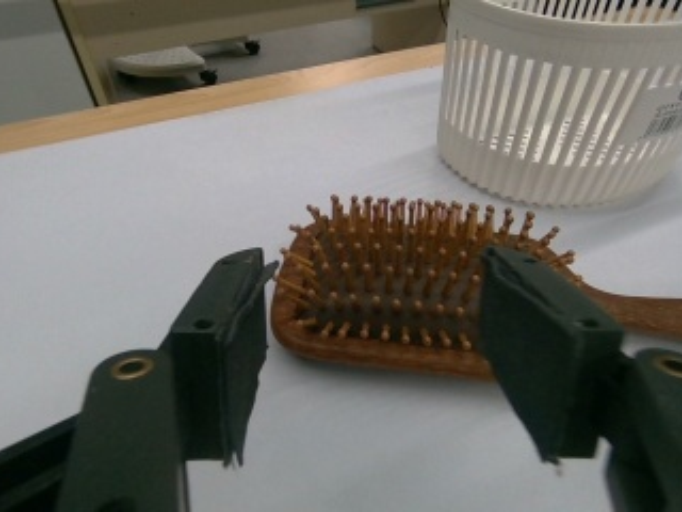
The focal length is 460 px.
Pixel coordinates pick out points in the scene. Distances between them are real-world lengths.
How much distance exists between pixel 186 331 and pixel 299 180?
8.91 inches

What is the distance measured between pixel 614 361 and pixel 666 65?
194 millimetres

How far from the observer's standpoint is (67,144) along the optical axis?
0.323 meters

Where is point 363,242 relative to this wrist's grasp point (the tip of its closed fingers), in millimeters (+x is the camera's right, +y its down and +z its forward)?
(3, -13, 84)

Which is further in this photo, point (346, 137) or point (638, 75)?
point (346, 137)

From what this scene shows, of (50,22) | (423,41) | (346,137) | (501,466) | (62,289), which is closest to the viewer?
(501,466)

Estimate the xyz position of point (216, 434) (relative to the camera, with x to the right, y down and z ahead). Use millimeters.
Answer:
(-20, 29, 74)

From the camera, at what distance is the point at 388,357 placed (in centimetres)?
17.9

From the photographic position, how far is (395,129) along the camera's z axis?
335 mm

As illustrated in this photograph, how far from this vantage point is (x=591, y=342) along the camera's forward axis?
71mm

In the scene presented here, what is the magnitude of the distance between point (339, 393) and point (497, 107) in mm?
162

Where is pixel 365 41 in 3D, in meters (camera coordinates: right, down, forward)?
(0.108, -0.953, 2.057)

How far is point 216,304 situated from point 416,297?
12.1cm

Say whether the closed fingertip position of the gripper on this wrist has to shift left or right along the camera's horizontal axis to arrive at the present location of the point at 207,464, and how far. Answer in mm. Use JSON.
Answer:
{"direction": "left", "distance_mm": 54}

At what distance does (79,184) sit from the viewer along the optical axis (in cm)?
28.7

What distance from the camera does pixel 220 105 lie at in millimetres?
405

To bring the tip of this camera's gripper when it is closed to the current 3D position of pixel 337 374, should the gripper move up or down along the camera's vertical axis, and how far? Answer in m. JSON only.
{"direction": "down", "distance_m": 0.041}

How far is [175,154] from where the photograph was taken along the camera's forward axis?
311 millimetres

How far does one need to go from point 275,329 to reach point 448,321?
0.069 m

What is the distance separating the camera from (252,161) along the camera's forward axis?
0.305 metres

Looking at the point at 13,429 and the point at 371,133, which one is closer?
the point at 13,429

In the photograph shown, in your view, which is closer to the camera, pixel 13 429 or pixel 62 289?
pixel 13 429

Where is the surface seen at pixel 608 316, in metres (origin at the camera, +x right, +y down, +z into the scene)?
(0.042, 0.010, 0.074)

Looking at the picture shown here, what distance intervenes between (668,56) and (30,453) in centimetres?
25.6

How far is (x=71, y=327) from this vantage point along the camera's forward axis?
206 millimetres

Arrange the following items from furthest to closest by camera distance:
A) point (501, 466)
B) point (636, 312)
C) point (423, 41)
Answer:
point (423, 41), point (636, 312), point (501, 466)

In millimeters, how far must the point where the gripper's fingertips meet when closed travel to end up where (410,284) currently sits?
79
